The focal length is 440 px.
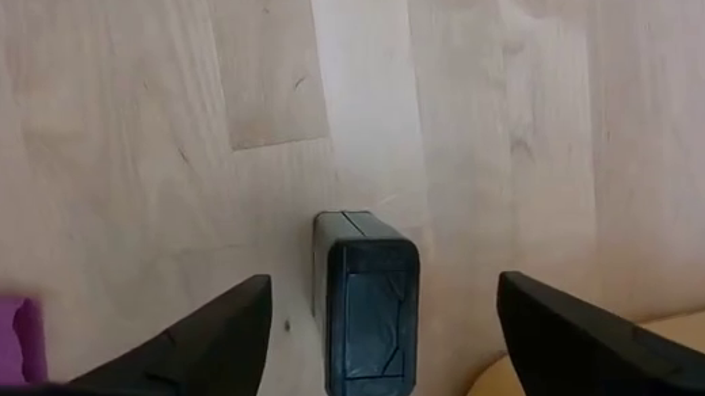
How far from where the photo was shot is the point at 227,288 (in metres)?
0.21

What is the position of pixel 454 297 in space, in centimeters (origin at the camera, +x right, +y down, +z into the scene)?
(5.4, 5.3, 23.1)

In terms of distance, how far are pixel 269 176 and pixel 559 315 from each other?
0.509ft

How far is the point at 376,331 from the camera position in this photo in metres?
0.13

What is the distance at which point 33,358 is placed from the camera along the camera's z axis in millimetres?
197

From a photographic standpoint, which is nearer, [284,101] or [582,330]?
[582,330]

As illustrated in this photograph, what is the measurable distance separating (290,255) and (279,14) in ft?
0.38

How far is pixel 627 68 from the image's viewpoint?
235 mm

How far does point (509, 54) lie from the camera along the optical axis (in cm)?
22.5

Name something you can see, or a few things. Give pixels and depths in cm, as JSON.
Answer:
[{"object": "dark grey boxy spice container", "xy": [366, 303], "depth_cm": 13.4}]

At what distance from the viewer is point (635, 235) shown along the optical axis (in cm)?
24.3

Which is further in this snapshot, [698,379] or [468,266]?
[468,266]

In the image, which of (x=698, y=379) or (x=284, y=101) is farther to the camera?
(x=284, y=101)

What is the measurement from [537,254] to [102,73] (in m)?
0.23

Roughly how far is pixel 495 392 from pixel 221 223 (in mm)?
161

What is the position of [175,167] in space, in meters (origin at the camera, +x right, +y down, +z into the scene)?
(-0.083, -0.014, 0.205)

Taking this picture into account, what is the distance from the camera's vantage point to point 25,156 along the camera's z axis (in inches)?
7.65

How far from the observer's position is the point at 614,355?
0.07m
